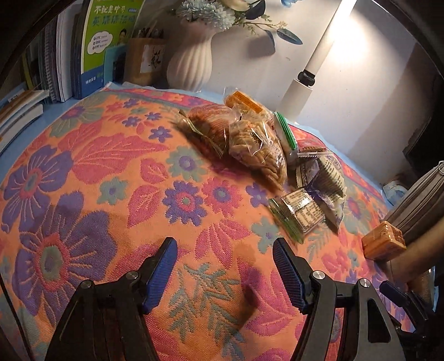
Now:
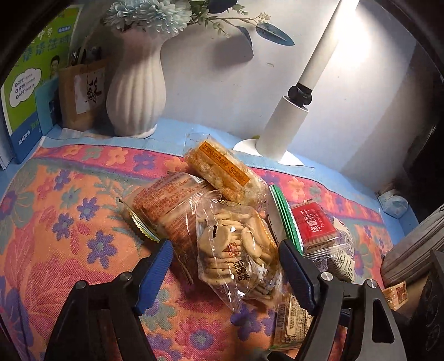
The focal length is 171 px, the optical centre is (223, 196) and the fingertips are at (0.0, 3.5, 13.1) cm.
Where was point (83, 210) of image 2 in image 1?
[149, 116]
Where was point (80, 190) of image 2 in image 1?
[147, 108]
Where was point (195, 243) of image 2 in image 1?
[227, 132]
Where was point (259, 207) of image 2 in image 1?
[267, 122]
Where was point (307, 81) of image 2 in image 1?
[311, 68]
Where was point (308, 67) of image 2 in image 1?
[312, 59]
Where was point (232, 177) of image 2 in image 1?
[252, 109]
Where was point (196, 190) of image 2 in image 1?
[230, 109]
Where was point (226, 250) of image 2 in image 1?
[248, 126]
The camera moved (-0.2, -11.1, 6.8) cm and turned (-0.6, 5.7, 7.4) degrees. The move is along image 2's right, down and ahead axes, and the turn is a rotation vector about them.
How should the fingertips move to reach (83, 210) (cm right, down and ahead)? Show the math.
Match in image 1: (149, 116)
Lens distortion: too large to triangulate
Estimated depth ≈ 12.3 cm
Right of the camera ≈ -13.4 cm
Down from the camera ≈ 1.4 cm
From the fingertips = (right, down, depth) - fingertips = (-13.4, 1.4, 12.3) - (0.0, 3.5, 13.1) = (-13.4, -2.1, -0.8) cm
If I closed now, would that point be between the fingertips? no
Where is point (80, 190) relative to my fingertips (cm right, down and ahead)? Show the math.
Match in image 1: (147, 108)
Lens distortion: too large to triangulate
Estimated depth ≈ 13.3 cm
Right of the camera ≈ -15.0 cm
Down from the camera ≈ -0.7 cm
From the fingertips = (right, down, depth) - fingertips = (-15.0, -0.7, 13.3) - (0.0, 3.5, 13.1) = (-15.0, -4.2, 0.2) cm
If I closed now, would that point be between the fingertips? no
